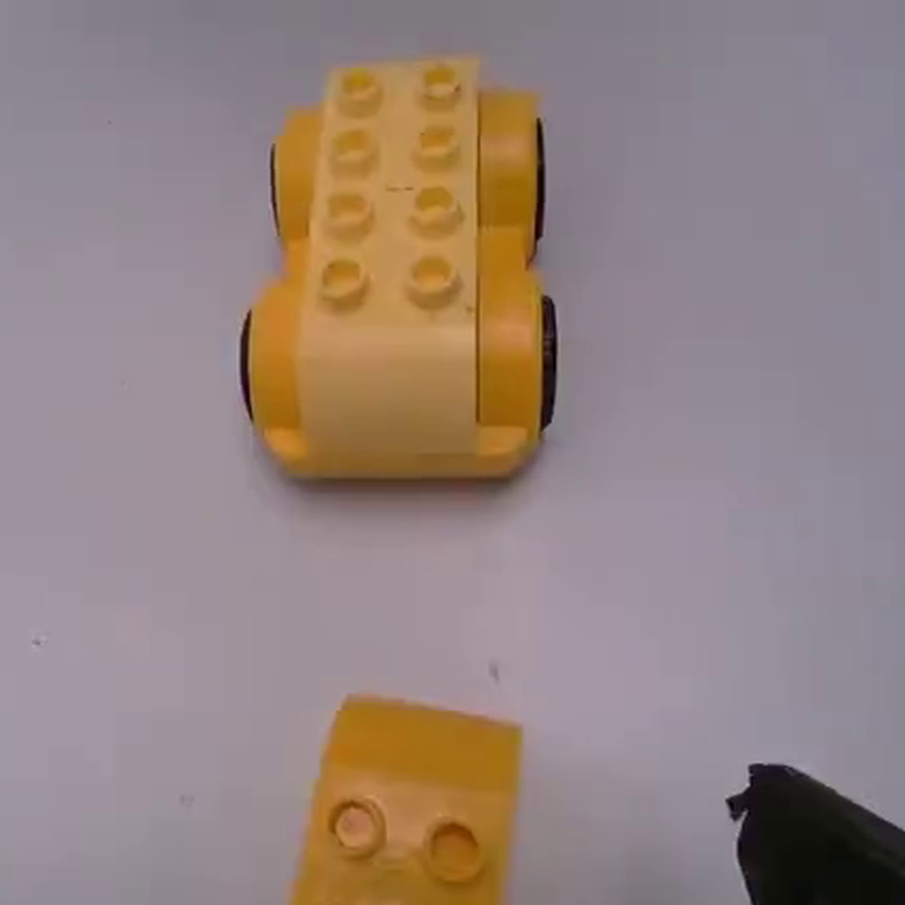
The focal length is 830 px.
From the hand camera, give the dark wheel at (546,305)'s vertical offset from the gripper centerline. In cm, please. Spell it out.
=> Up: four centimetres
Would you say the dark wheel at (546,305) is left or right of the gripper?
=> Right
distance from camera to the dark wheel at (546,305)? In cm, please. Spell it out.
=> Fifteen centimetres
